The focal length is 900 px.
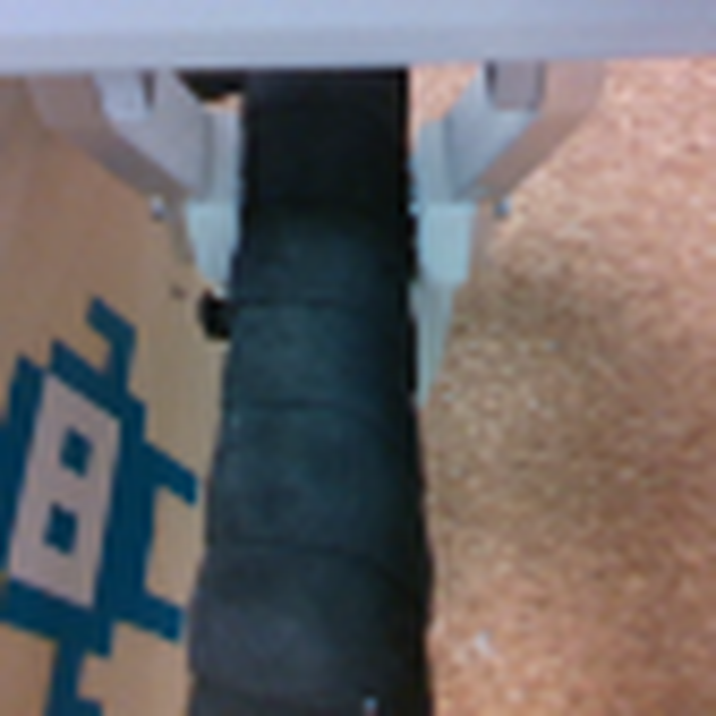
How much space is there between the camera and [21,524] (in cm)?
13.5

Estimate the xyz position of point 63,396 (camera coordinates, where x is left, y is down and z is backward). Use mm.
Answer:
(49, 6, -147)

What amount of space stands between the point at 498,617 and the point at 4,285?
0.170 metres

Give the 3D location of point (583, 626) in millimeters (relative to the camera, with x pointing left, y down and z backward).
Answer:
(-58, 72, -243)

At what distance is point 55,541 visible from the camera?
0.142 meters

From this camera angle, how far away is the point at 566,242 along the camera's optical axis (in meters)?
0.300

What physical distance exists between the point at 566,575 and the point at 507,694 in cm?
3.6

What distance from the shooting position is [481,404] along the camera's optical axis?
284 mm

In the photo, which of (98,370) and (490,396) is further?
(490,396)

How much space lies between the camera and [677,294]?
0.910ft

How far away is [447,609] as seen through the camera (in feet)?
0.847

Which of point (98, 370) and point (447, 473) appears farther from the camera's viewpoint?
point (447, 473)

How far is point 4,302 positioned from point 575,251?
20.5 centimetres

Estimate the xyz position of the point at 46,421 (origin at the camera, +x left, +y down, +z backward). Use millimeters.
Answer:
(50, 10, -142)

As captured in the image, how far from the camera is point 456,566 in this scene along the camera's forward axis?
26.3cm

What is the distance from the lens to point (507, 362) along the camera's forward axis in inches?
11.33

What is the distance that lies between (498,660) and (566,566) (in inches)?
1.26

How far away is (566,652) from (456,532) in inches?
1.81

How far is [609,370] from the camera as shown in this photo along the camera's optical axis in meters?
0.274
